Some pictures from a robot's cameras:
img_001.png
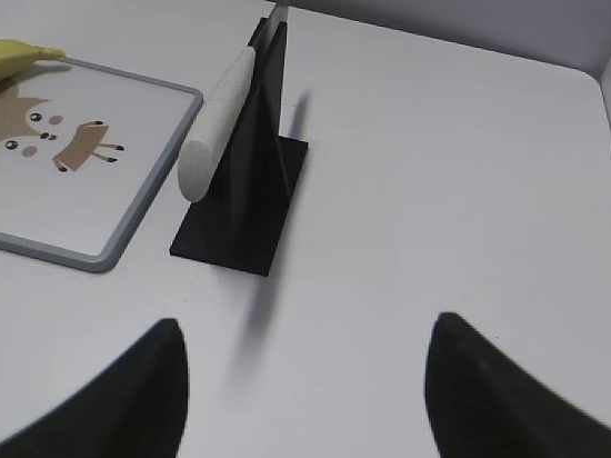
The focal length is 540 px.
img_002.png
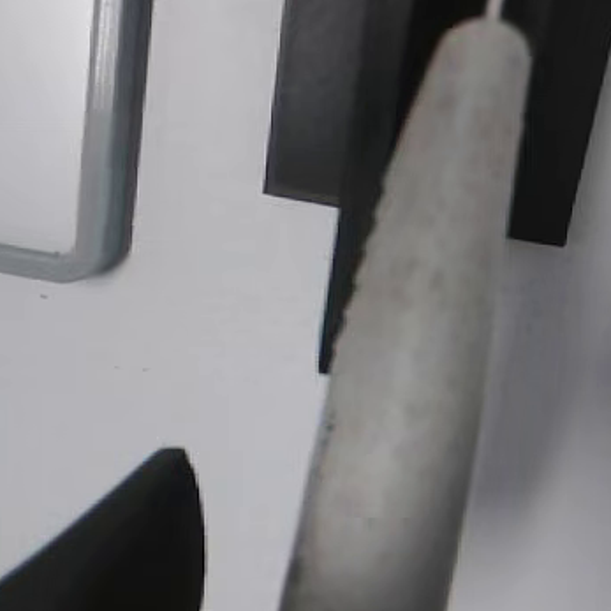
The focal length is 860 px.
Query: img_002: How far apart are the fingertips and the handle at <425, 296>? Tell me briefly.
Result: Measured from the fingertips, the handle at <425, 296> is 4.4cm away.
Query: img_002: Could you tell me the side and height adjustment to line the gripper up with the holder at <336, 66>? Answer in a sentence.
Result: The lateral and vertical move bringing the gripper in line with the holder at <336, 66> is 1.7cm left and 4.6cm up.
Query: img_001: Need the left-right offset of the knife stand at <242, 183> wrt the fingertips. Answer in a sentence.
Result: The left/right displacement of the knife stand at <242, 183> relative to the tool tip is 4.3cm left.
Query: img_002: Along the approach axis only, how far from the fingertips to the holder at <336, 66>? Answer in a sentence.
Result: Moving straight along its axis, the tool tip reaches the level of the holder at <336, 66> after 11.7cm.
